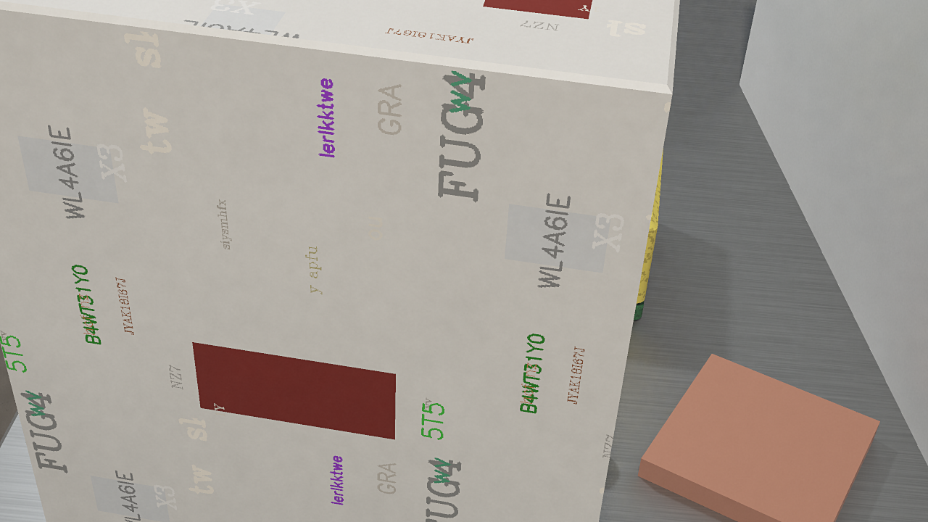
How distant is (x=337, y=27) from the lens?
15.5 centimetres

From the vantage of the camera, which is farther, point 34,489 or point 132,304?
point 34,489

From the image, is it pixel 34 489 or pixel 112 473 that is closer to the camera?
pixel 112 473

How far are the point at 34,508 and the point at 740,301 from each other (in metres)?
0.224

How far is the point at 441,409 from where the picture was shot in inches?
7.35

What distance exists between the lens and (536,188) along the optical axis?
159 mm

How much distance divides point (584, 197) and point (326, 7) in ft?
0.141

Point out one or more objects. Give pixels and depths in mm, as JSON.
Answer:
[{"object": "tile", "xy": [758, 448], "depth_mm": 328}]

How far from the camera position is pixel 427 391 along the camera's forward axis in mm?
185

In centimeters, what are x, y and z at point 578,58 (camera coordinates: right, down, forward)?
(1.5, -2.6, 15.2)

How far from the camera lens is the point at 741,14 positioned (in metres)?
0.562

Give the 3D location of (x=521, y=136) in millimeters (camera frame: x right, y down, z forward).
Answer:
(7, -16, 154)

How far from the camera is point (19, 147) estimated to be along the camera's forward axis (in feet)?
0.558

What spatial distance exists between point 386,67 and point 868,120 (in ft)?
0.861

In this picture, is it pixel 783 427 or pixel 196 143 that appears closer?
pixel 196 143

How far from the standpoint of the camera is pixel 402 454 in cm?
19.4

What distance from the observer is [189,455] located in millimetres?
204

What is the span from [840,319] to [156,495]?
0.814ft
